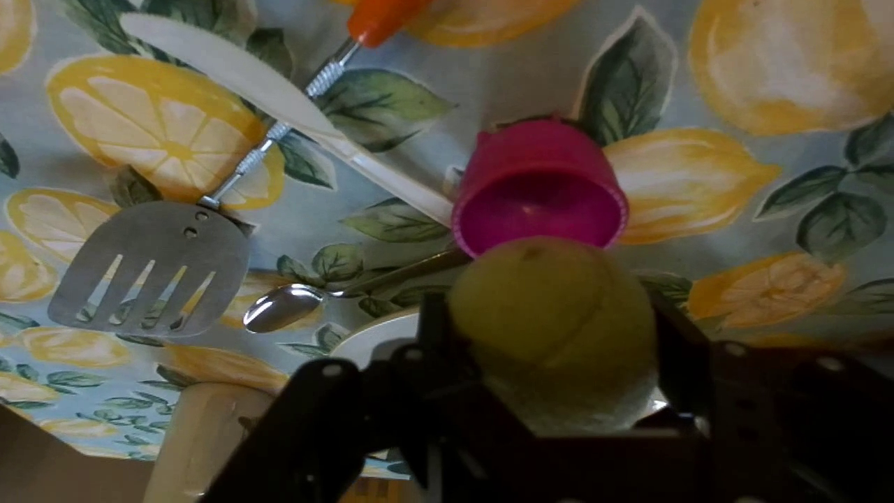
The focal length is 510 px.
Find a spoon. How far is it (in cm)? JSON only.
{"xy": [283, 308], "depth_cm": 27.5}
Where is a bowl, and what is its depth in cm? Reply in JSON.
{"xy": [538, 149], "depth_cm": 16.2}
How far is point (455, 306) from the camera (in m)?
0.154
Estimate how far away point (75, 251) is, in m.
0.259
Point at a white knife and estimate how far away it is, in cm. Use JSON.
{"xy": [279, 98], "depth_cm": 16.5}
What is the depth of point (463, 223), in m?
0.182
